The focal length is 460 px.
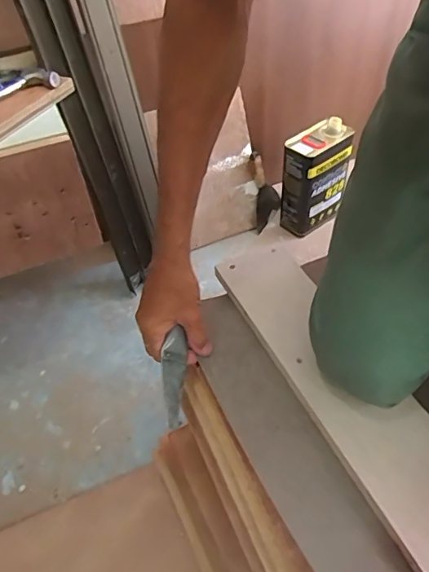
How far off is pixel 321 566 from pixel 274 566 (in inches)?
2.33

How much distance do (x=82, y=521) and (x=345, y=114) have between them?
3.842 feet

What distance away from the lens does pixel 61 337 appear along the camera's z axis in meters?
1.027

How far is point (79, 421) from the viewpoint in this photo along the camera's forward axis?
88.5cm

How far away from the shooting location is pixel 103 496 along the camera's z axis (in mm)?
774

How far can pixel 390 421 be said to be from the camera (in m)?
0.461

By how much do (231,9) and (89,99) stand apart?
56.5 centimetres

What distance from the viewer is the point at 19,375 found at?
96.4cm

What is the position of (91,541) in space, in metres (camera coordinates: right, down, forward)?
(-0.190, 0.395, 0.710)

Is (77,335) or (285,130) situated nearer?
(77,335)

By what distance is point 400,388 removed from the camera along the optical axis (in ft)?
1.364

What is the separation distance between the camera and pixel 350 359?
0.416 meters

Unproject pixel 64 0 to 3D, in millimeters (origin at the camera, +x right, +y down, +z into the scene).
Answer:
(-253, -483, 776)

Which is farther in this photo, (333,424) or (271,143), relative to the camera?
(271,143)

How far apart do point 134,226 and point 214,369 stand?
583 millimetres

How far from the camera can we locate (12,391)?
93.6 centimetres

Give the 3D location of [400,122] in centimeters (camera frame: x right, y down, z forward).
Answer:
(16.2, -14.2, 39.8)

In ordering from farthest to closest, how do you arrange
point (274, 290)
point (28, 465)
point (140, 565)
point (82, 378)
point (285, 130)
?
point (285, 130) > point (82, 378) > point (28, 465) > point (140, 565) > point (274, 290)

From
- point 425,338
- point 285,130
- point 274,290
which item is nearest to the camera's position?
point 425,338

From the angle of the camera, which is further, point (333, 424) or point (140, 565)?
point (140, 565)

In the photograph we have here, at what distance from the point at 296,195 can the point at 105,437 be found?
0.715 m

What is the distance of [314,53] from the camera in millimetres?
1160
